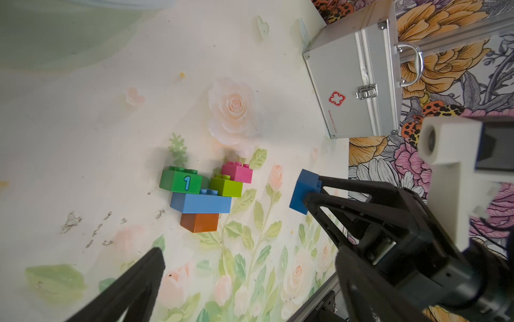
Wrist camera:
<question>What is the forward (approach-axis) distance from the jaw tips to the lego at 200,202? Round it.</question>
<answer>Roughly 9cm</answer>
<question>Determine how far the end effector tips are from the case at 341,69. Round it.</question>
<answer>Roughly 44cm</answer>
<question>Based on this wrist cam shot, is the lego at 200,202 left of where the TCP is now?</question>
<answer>Yes</answer>
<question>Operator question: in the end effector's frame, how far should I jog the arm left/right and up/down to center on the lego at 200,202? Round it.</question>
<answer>Left 6cm, then down 5cm</answer>
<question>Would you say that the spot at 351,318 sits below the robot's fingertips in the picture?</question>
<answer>Yes</answer>
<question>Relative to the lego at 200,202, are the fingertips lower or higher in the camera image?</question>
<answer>Lower</answer>
